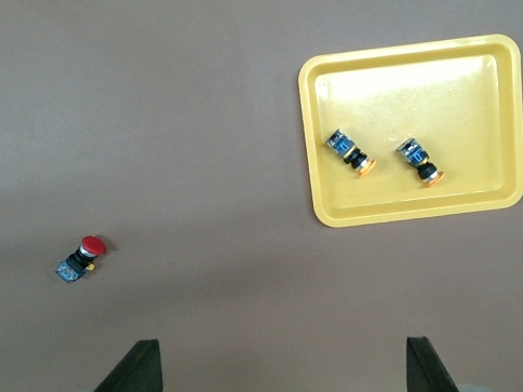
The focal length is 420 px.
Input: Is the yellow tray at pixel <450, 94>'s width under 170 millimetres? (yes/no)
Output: No
